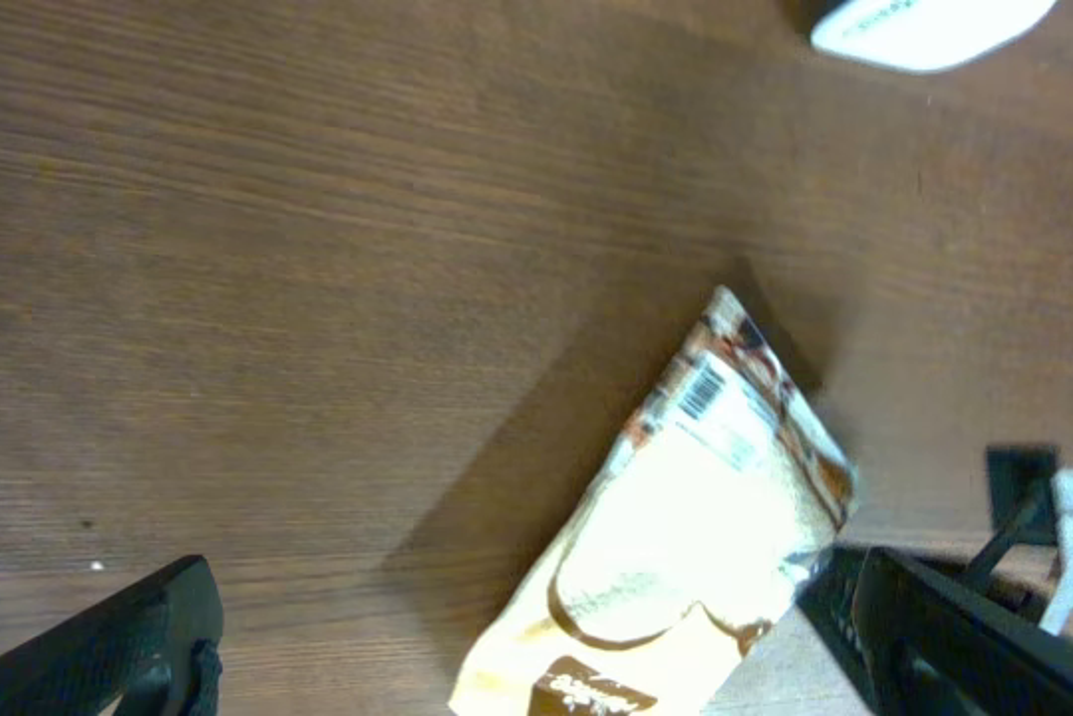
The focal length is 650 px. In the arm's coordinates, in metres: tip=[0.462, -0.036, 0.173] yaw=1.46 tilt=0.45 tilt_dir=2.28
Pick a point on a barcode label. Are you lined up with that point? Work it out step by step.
Barcode label: pixel (706, 386)
Where the gripper would land: (402, 383)
Offset right in the image ~ 0.133 m
Offset up in the image ~ -0.005 m
Image right, in the arm's axes = (cos(yaw), sin(yaw)) = (cos(1.46), sin(1.46)) = (0.111, 0.994)
Image up, in the arm's axes = (-sin(yaw), cos(yaw)) = (-0.994, 0.111)
Move = offset right * image right + offset up * image up = 0.133 * (0.111, 0.994) + (-0.005) * (-0.994, 0.111) = (0.020, 0.132) m
New position = tip + move = (0.462, -0.036) + (0.020, 0.132) = (0.482, 0.096) m
Length of the move = sqrt(0.020**2 + 0.132**2) = 0.134 m
Lined up (within 0.02 m)? 0.134 >= 0.02, so no
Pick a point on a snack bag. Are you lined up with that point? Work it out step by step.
Snack bag: pixel (674, 567)
Where the gripper would land: (402, 383)
Offset right in the image ~ 0.118 m
Offset up in the image ~ -0.087 m
Image right, in the arm's axes = (cos(yaw), sin(yaw)) = (cos(1.46), sin(1.46)) = (0.111, 0.994)
Image up, in the arm's axes = (-sin(yaw), cos(yaw)) = (-0.994, 0.111)
Move = offset right * image right + offset up * image up = 0.118 * (0.111, 0.994) + (-0.087) * (-0.994, 0.111) = (0.100, 0.108) m
New position = tip + move = (0.462, -0.036) + (0.100, 0.108) = (0.562, 0.072) m
Length of the move = sqrt(0.100**2 + 0.108**2) = 0.147 m
Lined up (within 0.02 m)? 0.147 >= 0.02, so no
